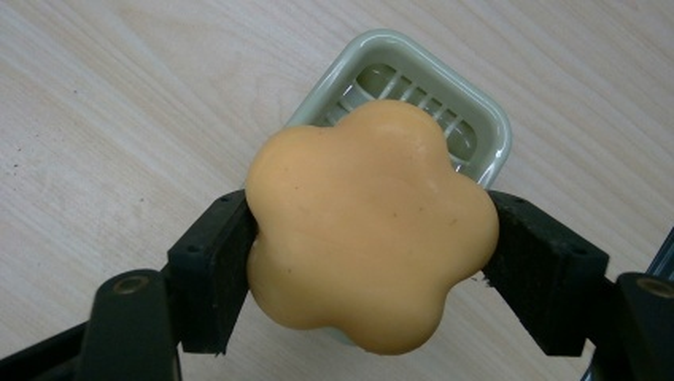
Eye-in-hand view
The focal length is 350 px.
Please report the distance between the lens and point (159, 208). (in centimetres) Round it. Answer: 16 cm
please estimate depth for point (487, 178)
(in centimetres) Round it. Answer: 15 cm
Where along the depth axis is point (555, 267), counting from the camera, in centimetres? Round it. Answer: 7 cm
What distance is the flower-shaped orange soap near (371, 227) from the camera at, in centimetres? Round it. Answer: 7 cm
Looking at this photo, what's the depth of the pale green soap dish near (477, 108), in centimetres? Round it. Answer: 15 cm
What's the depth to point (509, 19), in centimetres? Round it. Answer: 19 cm
